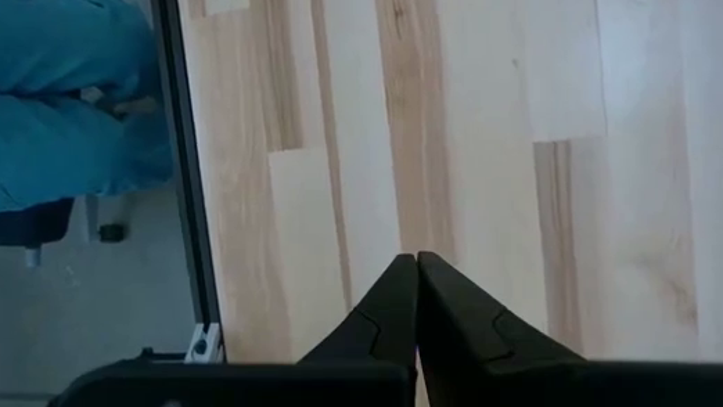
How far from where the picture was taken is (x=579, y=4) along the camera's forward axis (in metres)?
0.266

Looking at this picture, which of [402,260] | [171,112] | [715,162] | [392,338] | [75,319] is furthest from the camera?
[75,319]

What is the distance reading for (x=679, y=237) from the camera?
0.876 ft

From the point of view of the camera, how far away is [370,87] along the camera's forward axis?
0.984ft

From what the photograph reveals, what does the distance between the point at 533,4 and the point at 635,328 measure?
8.33 inches

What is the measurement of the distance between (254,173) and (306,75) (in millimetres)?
79

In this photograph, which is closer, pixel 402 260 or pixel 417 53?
pixel 402 260

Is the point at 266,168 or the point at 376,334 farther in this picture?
the point at 266,168

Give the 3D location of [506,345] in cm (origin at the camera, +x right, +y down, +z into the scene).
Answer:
(2.0, 2.0, 6.3)

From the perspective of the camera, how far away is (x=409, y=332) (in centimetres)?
6.7

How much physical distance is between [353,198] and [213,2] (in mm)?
172

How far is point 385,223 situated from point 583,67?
0.519 feet

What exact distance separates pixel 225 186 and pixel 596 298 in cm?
26.3

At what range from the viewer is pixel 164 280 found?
1267 mm

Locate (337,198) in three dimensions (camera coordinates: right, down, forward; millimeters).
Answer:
(-17, -3, 312)

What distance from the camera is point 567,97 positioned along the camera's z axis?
27.3 cm

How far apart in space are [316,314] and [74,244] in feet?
4.216

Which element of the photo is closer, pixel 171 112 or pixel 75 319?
pixel 171 112

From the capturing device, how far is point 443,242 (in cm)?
29.9

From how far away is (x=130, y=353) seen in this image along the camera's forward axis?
132.1 centimetres

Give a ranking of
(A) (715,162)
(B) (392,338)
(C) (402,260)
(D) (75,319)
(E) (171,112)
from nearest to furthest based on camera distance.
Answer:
(B) (392,338) → (C) (402,260) → (A) (715,162) → (E) (171,112) → (D) (75,319)

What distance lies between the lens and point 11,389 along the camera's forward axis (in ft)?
4.729

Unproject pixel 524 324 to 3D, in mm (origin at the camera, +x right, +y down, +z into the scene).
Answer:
(25, 19, 69)
